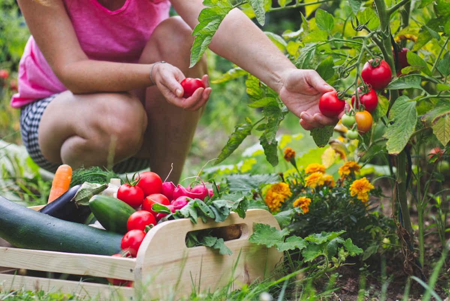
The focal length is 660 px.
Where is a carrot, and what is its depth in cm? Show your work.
Position in the image: (60, 182)
Edges: (50, 202), (68, 165)
Apparent span = √((68 - 50)² + (202 - 165)²) = 41 px
Actual span ≈ 9.4 cm
Depth = focal length × actual span / apparent span = 660 × 9.4 / 41 = 151.3 cm
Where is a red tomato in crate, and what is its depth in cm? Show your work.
Position in the image: (140, 220)
Edges: (126, 224), (154, 215)
Apparent span = √((154 - 126)² + (224 - 215)²) = 29 px
Actual span ≈ 5.6 cm
Depth = focal length × actual span / apparent span = 660 × 5.6 / 29 = 127.4 cm
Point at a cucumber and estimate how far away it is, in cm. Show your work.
Position in the image: (111, 212)
Edges: (90, 198), (126, 223)
Apparent span = √((126 - 90)² + (223 - 198)²) = 44 px
Actual span ≈ 8.5 cm
Depth = focal length × actual span / apparent span = 660 × 8.5 / 44 = 127.5 cm
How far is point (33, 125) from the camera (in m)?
1.756
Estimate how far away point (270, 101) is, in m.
1.378
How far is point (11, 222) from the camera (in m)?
1.298
